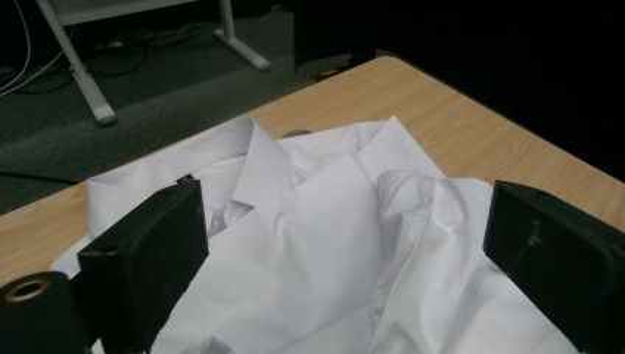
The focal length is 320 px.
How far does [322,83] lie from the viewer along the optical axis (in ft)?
1.487

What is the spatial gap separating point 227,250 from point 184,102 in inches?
51.41

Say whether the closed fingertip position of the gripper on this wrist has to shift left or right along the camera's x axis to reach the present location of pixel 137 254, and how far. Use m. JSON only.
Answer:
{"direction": "left", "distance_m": 0.043}

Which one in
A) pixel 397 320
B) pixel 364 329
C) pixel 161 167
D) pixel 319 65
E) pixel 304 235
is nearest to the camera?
pixel 397 320

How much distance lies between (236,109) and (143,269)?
1384mm

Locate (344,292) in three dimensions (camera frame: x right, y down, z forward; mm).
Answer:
(24, 87, 243)

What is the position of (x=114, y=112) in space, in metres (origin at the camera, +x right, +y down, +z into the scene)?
(-0.828, -0.269, 1.323)

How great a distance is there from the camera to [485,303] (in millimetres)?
252

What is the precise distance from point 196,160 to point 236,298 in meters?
0.153

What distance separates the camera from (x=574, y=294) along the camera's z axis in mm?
65

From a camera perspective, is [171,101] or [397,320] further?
[171,101]

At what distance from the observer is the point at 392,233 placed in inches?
9.66

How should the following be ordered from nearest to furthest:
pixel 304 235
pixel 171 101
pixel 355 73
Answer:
pixel 304 235 → pixel 355 73 → pixel 171 101

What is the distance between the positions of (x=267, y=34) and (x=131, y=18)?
0.731m

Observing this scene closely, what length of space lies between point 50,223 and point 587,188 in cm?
53.8

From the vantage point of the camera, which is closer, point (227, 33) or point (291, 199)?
point (291, 199)

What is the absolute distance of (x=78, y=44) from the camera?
62.01 inches

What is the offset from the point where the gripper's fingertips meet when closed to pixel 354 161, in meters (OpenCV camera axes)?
(0.032, -0.023, 0.207)

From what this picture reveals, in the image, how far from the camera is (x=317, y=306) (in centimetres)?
23.4

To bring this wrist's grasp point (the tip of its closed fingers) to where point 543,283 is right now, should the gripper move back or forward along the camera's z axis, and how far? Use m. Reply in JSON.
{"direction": "back", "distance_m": 0.041}

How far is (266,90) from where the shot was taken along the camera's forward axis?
4.877 ft

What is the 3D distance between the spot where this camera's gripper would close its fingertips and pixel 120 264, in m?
0.072

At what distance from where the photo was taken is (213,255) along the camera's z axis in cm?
24.8

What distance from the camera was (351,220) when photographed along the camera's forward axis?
0.939 feet

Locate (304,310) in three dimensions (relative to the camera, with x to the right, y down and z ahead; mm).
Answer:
(-6, 96, 231)

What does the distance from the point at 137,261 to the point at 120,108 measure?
153.7 centimetres

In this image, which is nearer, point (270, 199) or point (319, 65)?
point (270, 199)
